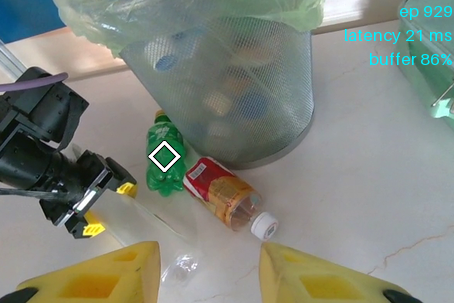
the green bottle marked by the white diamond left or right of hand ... left
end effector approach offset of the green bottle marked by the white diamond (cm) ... 32.5
